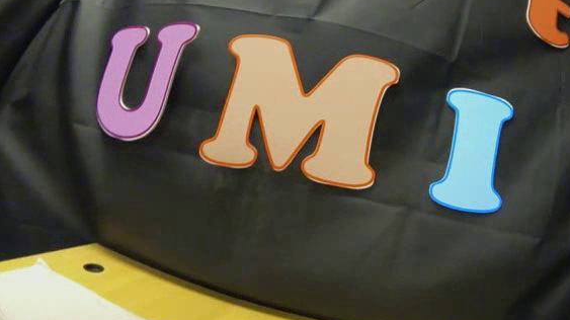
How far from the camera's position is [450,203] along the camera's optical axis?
567 millimetres

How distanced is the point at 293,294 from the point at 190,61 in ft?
1.885

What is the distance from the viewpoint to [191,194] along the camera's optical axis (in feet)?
2.099

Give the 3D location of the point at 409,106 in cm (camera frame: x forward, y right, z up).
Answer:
(58.7, 23.4, 12.2)

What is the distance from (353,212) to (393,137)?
179mm

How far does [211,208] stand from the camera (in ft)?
2.088

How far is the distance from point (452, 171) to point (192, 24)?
0.649 meters

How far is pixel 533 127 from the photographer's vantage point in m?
0.565

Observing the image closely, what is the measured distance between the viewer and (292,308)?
2.037ft

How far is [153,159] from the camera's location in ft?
2.131

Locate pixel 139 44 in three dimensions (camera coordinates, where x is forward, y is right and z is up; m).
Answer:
(0.643, -0.352, 0.298)

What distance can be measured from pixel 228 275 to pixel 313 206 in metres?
0.254

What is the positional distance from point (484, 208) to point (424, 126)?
0.231 m

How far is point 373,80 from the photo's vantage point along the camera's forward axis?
23.13 inches

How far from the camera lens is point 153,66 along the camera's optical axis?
636mm

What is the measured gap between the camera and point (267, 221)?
0.614 meters

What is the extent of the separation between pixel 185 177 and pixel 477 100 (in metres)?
0.619

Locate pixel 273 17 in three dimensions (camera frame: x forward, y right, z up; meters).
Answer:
(0.617, -0.045, 0.331)
